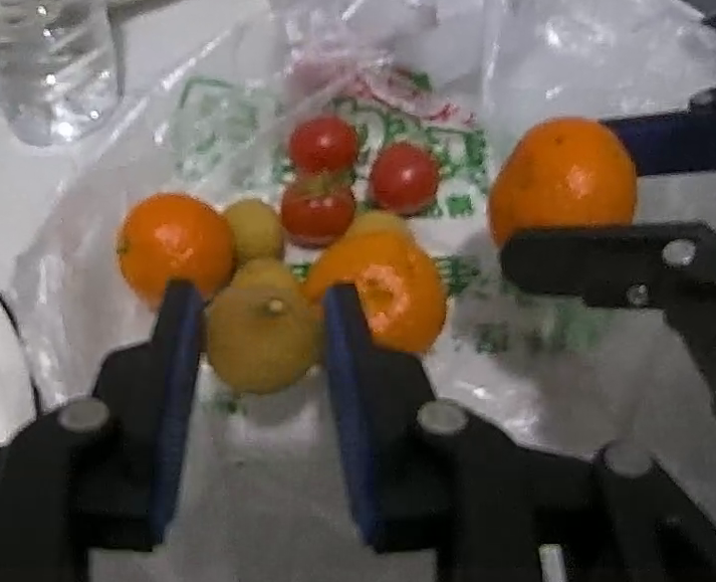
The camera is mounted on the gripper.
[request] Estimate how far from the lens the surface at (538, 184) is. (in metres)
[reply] About 0.148 metres
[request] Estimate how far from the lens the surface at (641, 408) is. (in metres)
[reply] About 0.198 metres
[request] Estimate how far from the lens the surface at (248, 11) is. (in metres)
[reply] About 0.337 metres
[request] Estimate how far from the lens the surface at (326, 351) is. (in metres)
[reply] About 0.116 metres
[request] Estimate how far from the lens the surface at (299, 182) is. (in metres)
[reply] About 0.218 metres
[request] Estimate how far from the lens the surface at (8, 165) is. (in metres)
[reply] About 0.250 metres
